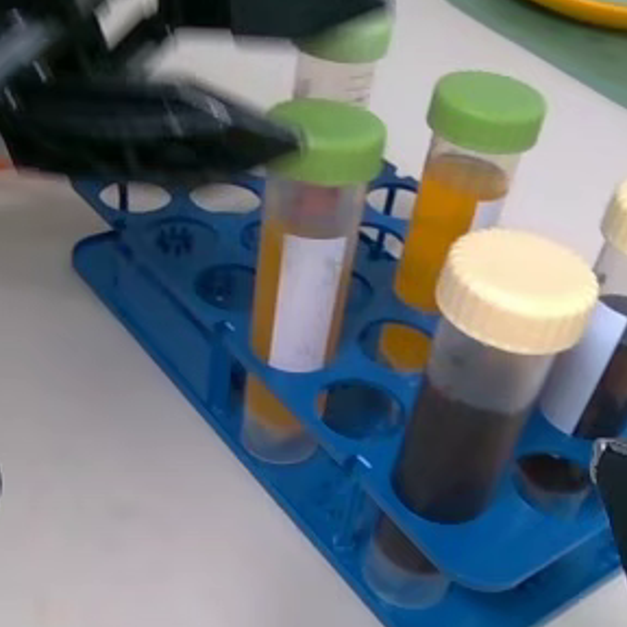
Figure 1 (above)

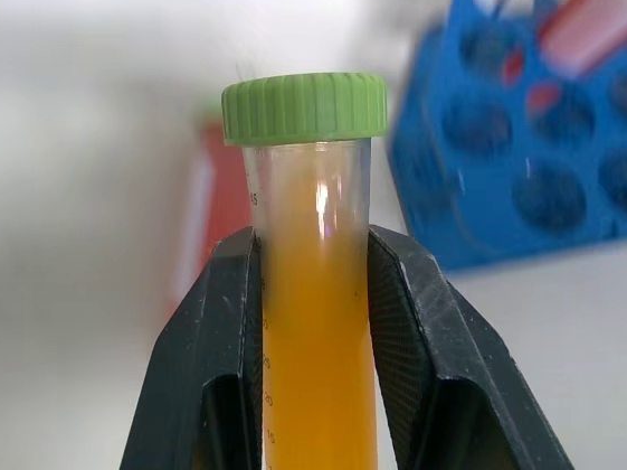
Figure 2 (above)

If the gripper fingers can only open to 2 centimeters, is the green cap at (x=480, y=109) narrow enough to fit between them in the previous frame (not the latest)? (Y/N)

N

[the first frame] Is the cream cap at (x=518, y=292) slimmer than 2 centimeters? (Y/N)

N

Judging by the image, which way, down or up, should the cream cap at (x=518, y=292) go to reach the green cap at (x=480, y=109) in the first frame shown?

up

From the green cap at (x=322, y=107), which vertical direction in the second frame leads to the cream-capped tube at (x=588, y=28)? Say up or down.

up

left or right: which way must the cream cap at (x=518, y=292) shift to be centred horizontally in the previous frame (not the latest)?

left

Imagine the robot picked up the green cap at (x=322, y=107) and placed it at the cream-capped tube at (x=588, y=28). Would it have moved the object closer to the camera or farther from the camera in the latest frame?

farther

